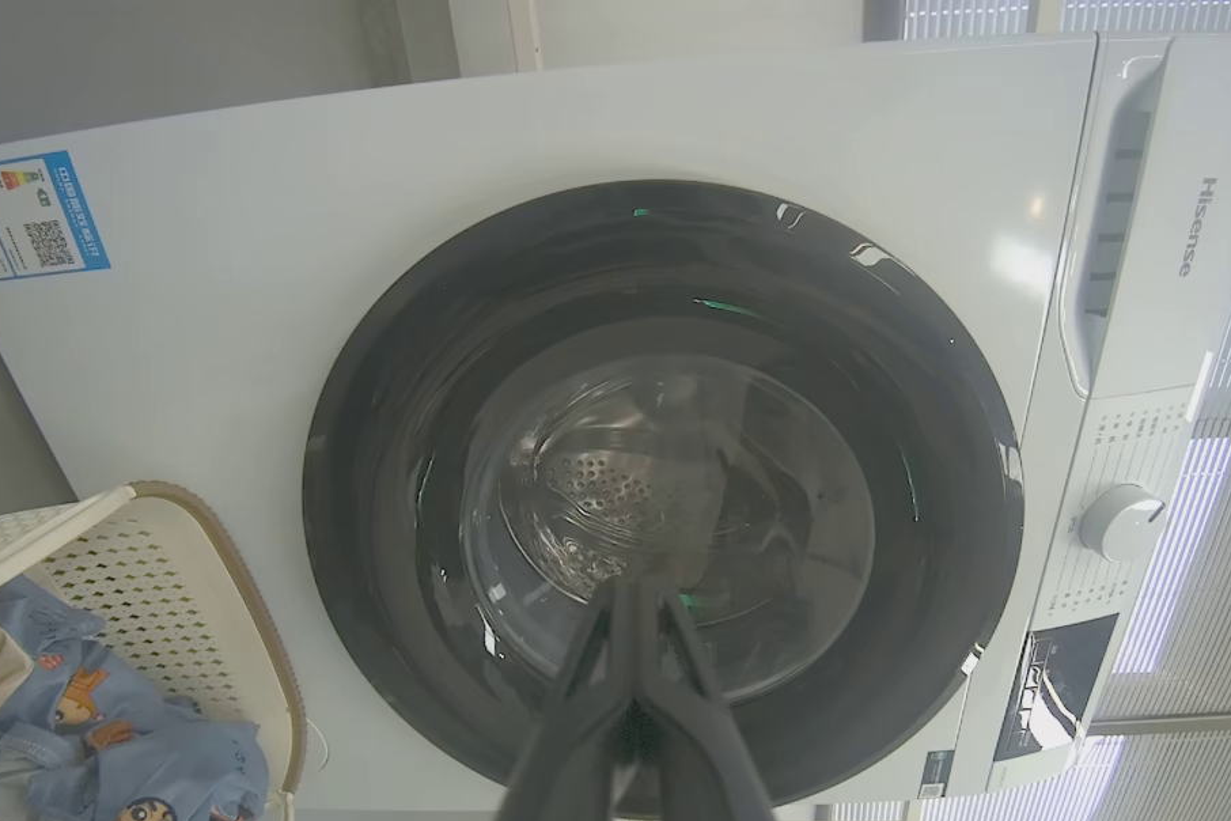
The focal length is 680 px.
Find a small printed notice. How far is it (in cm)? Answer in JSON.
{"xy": [10, 205], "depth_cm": 36.7}
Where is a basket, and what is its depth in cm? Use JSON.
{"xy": [131, 548], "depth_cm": 45.3}
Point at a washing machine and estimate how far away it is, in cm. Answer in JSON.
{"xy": [735, 324], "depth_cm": 38.0}
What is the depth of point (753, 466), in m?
0.47
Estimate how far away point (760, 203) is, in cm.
33.2
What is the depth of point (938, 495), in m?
0.41
